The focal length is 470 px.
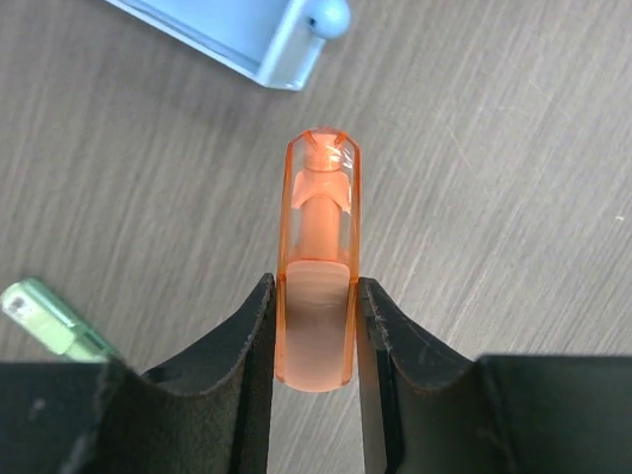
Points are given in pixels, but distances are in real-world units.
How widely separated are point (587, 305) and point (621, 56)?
0.131 m

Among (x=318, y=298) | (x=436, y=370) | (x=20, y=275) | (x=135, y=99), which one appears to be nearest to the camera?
(x=436, y=370)

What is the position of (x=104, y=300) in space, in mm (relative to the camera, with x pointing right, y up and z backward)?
(-128, -38, -286)

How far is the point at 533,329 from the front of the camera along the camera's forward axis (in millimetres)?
259

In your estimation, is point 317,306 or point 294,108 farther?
point 294,108

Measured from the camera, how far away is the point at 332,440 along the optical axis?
0.288m

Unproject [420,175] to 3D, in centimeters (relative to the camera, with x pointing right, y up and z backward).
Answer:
(5.6, 3.3, -24.8)

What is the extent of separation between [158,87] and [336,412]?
0.699ft

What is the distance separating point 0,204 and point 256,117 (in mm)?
164

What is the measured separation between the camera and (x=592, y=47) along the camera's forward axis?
0.224 m

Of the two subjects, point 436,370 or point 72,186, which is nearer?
point 436,370

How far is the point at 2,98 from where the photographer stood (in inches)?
10.47

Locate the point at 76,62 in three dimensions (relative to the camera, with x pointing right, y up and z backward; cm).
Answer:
(-13.1, 9.6, -25.7)

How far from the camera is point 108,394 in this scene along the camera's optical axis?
36 millimetres

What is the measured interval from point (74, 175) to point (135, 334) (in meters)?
0.100

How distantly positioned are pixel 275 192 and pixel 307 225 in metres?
0.131

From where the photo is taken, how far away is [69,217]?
0.908 feet

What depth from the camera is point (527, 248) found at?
9.81 inches

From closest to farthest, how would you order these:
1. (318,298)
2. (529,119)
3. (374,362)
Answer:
(374,362)
(318,298)
(529,119)

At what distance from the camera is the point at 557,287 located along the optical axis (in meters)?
0.252

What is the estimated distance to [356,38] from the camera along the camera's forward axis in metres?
0.237

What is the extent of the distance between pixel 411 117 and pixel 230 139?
98mm

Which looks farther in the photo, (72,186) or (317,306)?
(72,186)
